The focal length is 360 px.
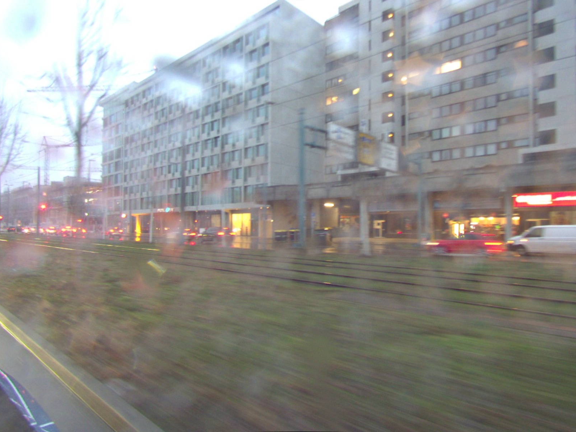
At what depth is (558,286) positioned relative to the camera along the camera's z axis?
26.9ft

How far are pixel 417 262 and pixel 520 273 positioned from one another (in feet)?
13.7

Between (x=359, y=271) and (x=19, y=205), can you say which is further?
(x=19, y=205)

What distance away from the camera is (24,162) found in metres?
15.0

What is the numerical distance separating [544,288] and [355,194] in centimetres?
3120

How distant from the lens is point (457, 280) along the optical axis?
8875 millimetres

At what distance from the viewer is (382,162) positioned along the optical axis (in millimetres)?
23893

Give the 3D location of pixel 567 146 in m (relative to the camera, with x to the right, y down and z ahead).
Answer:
(24.87, -5.98, 30.93)

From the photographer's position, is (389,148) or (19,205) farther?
(19,205)

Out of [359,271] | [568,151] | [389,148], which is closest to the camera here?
[359,271]

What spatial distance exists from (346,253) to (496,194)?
81.9ft

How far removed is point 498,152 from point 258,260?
37456 mm

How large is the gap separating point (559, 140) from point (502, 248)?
23649 millimetres

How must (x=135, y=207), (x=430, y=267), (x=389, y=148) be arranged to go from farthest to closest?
(x=135, y=207) > (x=389, y=148) > (x=430, y=267)

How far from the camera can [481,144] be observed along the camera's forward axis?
4192 cm

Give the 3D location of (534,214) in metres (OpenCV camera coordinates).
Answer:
(25.41, -0.13, 36.10)

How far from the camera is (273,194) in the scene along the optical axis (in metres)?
45.3

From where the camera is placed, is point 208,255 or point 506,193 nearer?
point 208,255

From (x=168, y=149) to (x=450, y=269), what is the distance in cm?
6682

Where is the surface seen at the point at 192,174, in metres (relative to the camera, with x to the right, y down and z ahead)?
(-16.78, -7.20, 64.00)

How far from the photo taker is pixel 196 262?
13668mm

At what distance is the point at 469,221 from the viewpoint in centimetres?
4511

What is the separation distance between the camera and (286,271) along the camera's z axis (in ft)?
35.0
